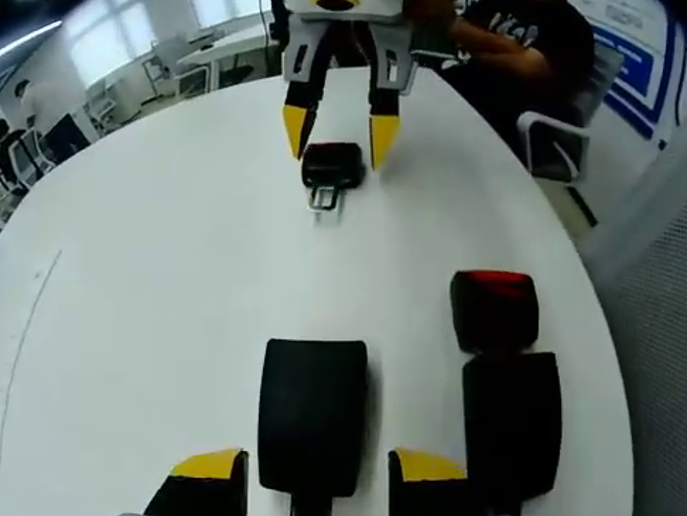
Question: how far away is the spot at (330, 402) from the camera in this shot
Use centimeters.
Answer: Around 11.8 cm.

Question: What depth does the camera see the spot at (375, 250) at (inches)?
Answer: Estimated at 8.1 in.

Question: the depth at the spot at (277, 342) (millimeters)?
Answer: 135 mm.

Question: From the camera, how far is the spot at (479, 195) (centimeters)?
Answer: 24.1 cm.

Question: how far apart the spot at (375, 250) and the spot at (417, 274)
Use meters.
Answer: I'd say 0.034 m.

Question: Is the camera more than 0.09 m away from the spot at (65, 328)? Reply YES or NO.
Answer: YES.

